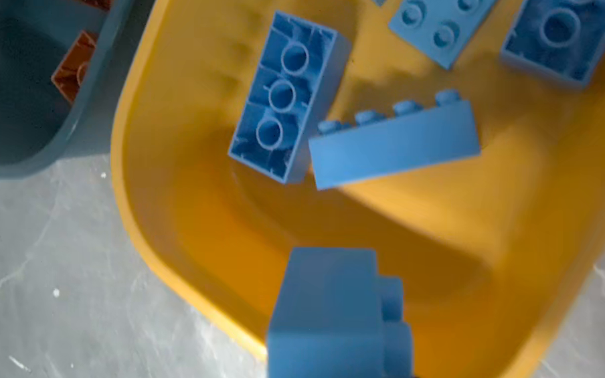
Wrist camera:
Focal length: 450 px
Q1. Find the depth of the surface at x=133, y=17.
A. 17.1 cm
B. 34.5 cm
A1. A

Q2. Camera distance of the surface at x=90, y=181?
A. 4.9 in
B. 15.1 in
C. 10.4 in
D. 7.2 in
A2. C

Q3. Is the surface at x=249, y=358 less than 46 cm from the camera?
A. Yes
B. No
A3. A

